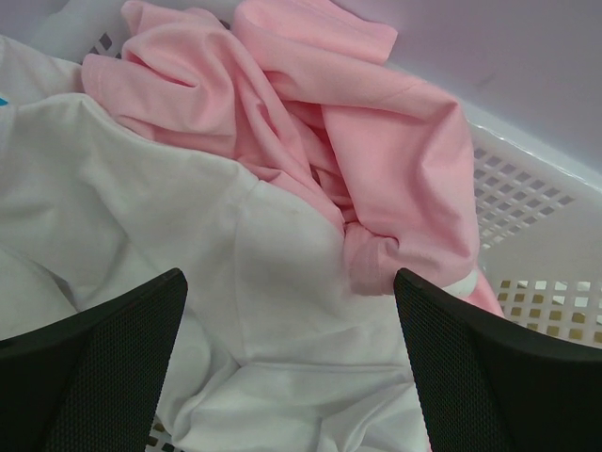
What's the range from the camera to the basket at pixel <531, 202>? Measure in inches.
9.2 in
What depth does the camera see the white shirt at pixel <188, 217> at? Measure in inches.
7.2 in
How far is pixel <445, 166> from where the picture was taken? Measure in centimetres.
16.3 cm
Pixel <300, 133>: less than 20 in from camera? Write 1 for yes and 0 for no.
1
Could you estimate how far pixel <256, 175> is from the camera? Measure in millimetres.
174 mm
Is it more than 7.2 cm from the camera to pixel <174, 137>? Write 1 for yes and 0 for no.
1
